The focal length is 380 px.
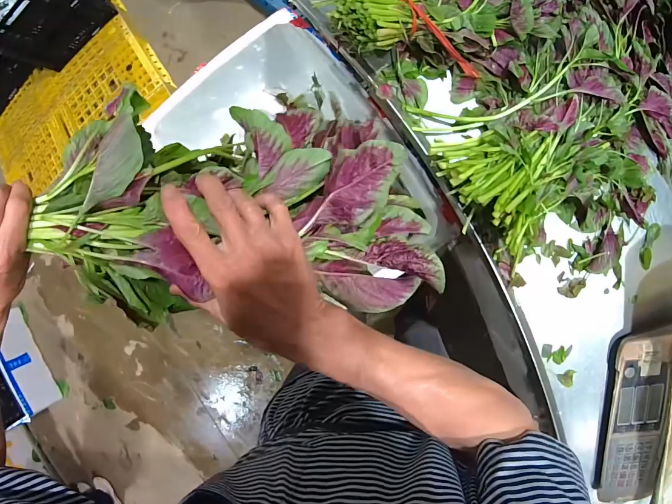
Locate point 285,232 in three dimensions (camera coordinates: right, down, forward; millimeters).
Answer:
(-40, -16, 294)

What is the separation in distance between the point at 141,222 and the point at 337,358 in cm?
17.8

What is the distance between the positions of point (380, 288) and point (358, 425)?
145 mm

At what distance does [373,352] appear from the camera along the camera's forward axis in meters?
0.279

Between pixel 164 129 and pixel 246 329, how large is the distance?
73.0cm

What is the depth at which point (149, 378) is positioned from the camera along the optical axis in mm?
1449

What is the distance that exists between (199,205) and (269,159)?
108mm

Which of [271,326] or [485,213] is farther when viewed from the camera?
[485,213]

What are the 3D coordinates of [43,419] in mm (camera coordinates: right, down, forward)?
(-1644, 960, 1510)

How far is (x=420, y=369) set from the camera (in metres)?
0.276

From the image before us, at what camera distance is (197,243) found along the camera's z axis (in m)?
0.255

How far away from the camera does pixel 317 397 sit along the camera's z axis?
42.6 cm

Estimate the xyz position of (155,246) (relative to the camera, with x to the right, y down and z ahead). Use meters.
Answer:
(-0.129, -0.005, 0.248)

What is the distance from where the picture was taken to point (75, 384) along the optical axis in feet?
4.812

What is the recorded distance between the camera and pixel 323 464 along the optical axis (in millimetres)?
275

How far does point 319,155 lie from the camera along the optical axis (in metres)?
0.361

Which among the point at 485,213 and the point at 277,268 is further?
the point at 485,213

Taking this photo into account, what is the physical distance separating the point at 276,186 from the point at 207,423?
57.64 inches

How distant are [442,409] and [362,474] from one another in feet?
0.266

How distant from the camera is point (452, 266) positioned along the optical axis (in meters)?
1.234
